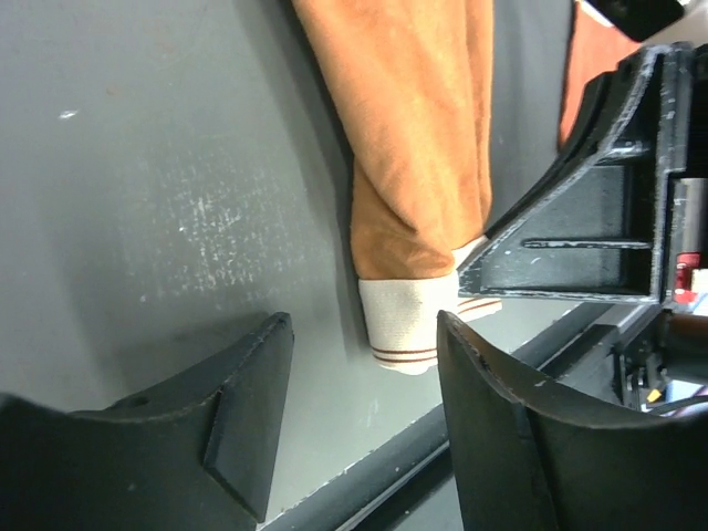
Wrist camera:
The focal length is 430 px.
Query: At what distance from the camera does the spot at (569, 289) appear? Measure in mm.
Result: 188 millimeters
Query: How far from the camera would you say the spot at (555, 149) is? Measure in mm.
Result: 282 millimeters
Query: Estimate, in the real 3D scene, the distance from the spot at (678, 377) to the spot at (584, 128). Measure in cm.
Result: 30.8 centimeters
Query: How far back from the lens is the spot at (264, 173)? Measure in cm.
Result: 14.7 centimeters
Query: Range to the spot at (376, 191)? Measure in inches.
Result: 6.1 inches
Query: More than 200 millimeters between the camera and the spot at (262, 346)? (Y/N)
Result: N
